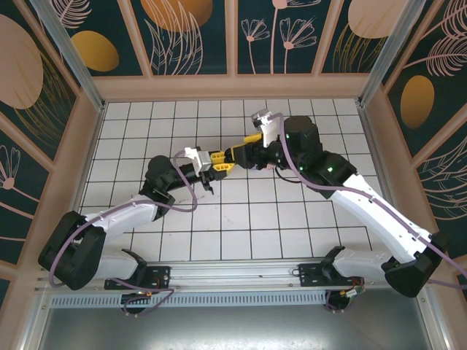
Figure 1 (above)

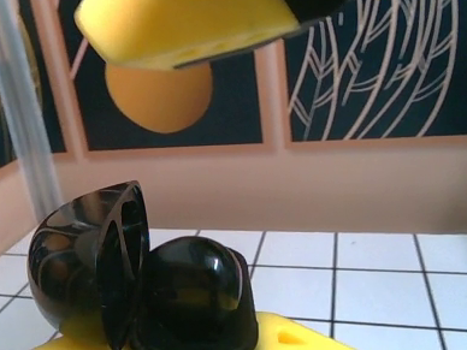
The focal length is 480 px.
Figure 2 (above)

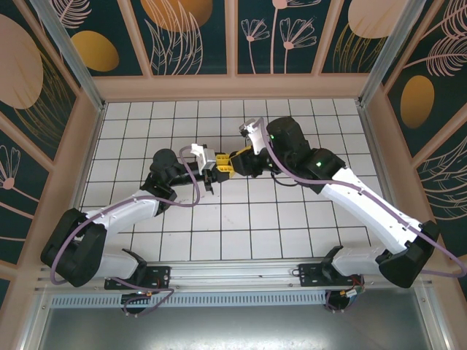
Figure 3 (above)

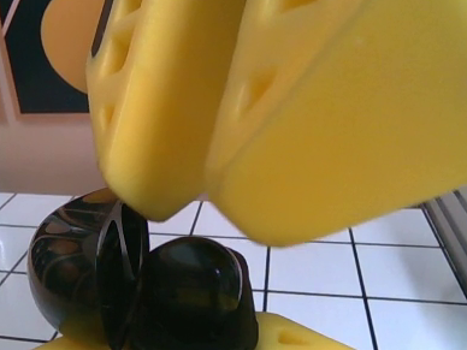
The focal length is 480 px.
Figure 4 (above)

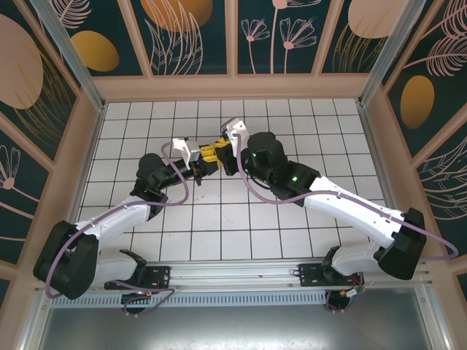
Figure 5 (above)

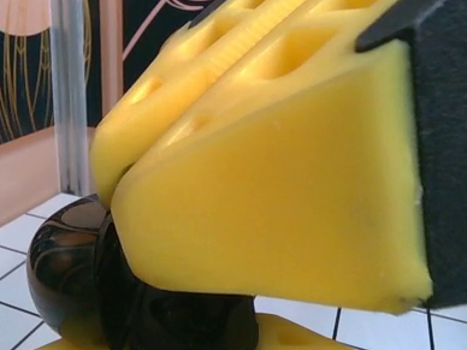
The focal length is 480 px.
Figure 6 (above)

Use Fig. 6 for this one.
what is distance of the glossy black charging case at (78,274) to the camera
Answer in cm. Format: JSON {"result_cm": 6.8}
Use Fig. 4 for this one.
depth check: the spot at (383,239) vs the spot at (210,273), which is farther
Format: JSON {"result": "spot at (383,239)"}
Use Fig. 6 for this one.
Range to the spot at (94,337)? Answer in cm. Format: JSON {"result_cm": 6.9}
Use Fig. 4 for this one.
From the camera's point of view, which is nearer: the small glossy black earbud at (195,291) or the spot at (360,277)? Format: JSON {"result": "small glossy black earbud at (195,291)"}
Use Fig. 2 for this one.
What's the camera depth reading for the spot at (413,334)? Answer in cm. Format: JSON {"result_cm": 48.2}
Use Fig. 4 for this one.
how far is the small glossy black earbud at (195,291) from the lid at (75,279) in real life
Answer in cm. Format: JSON {"result_cm": 1.8}
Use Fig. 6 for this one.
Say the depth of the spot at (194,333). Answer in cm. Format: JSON {"result_cm": 7.1}
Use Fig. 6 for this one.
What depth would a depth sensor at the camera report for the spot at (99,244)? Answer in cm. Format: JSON {"result_cm": 7.1}
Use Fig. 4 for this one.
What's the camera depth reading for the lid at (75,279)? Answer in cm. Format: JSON {"result_cm": 6.8}
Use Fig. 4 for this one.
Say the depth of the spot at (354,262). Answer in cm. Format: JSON {"result_cm": 55.7}
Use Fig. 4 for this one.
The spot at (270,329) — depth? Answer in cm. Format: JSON {"result_cm": 8.1}
